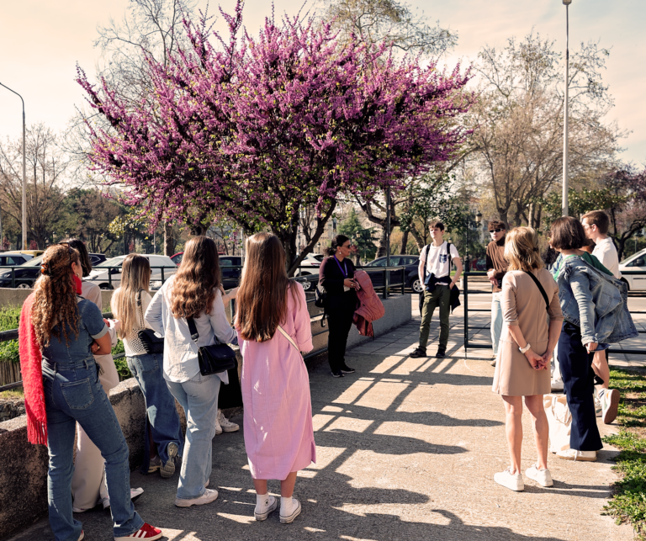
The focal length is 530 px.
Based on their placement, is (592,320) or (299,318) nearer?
(299,318)

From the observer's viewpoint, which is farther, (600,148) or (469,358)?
(600,148)

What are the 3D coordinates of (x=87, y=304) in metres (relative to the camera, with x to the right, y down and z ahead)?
(-1.25, 0.18, 2.81)

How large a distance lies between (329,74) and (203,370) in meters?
6.48

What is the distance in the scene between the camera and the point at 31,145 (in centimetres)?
3394

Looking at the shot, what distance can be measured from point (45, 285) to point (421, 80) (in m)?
7.75

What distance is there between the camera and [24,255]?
21.8m

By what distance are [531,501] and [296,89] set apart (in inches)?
260

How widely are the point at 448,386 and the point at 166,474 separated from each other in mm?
3600

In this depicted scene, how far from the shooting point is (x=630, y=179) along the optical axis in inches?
1433

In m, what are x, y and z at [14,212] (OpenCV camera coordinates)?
(-22.11, -4.16, 38.12)

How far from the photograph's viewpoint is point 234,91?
8555 mm

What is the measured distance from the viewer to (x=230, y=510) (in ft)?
11.1

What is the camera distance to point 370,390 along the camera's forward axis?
20.4 feet

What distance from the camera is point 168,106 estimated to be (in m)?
8.84

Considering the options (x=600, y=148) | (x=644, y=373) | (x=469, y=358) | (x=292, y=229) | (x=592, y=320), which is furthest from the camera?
(x=600, y=148)

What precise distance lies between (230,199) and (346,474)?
19.5ft

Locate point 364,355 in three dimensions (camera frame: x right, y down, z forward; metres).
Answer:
(0.64, 1.31, 8.20)

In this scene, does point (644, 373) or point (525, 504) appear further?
point (644, 373)

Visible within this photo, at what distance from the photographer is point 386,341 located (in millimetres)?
9508

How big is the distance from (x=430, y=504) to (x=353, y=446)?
3.77 ft

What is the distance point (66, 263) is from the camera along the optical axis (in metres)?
2.76

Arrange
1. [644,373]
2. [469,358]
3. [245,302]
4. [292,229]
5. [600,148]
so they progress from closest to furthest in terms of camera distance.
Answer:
[245,302]
[644,373]
[469,358]
[292,229]
[600,148]
